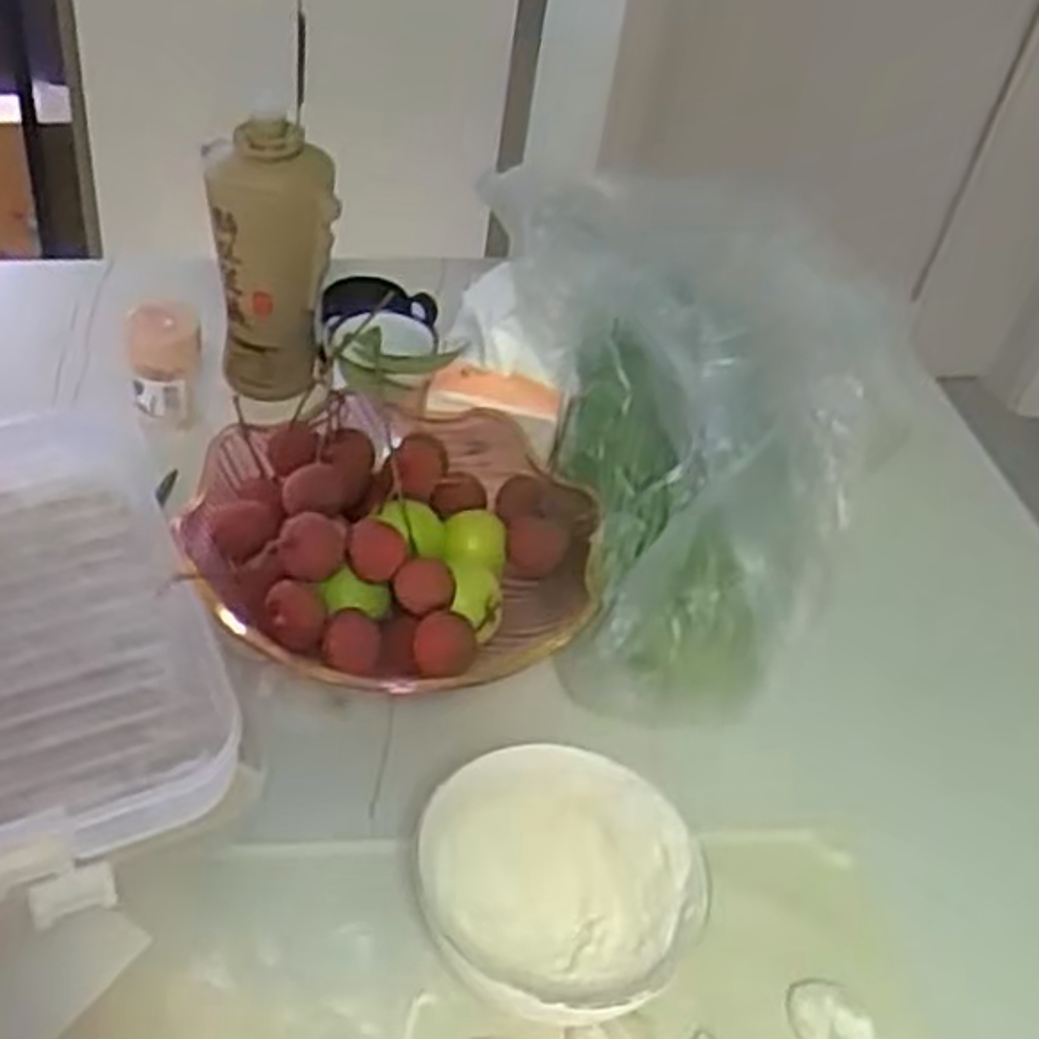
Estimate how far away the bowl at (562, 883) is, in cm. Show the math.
Endpoints: (417, 883), (710, 883)
Real size ≈ 13.6 cm
Apparent size = 710 - 417 = 293 px
Focal length ≈ 1200 px
Distance from the camera = focal length * real size / apparent size = 1200 * 13.6 / 293 = 55.7 cm
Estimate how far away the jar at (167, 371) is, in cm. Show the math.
Endpoints: (162, 301), (162, 424)
Real size ≈ 8.2 cm
Apparent size = 424 - 301 = 123 px
Distance from the camera = focal length * real size / apparent size = 1200 * 8.2 / 123 = 80.0 cm
